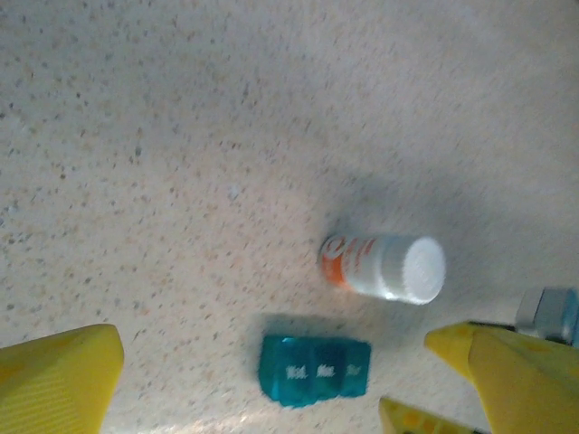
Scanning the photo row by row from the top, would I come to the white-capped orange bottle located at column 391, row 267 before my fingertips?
Yes.
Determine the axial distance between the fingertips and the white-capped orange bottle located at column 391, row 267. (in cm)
11.0 centimetres.
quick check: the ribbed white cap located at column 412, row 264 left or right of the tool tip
Right.
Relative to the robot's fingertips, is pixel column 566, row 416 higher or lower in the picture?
Lower.
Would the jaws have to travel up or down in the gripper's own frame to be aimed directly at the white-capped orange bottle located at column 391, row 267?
Down.
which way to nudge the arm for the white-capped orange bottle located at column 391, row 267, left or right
Right.
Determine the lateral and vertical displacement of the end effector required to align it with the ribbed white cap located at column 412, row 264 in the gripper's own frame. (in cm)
Right by 7.0 centimetres and down by 4.8 centimetres.
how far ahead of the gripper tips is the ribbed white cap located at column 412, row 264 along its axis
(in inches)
4.3 inches.
